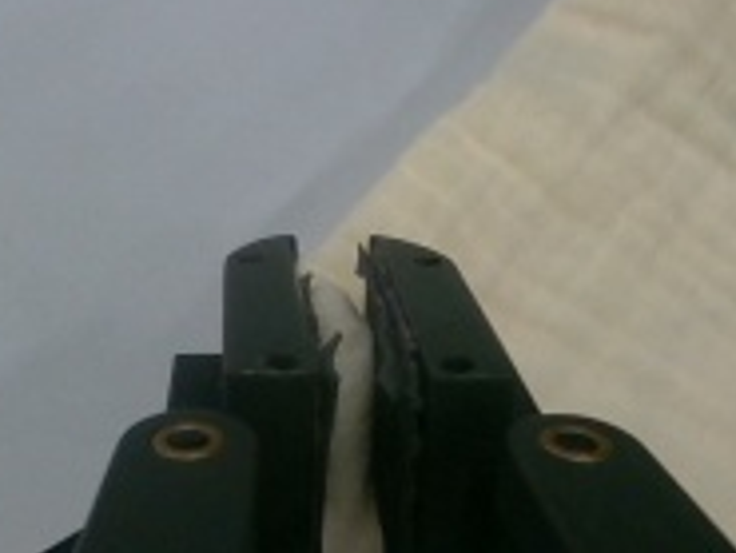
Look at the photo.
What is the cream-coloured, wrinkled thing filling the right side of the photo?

It is a piece of cloth.

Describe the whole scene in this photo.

A dark two-jawed gripper reaches up from the bottom of the view, with something whitish and soft-looking visible between its jaws. A wrinkled cream cloth covers the right side, next to a plain pale bluish-grey surface on the left.

Which object has the greater depth, the surface at 348,523 or the surface at 674,300?

The surface at 674,300.

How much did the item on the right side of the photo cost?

Can't tell from the photo.

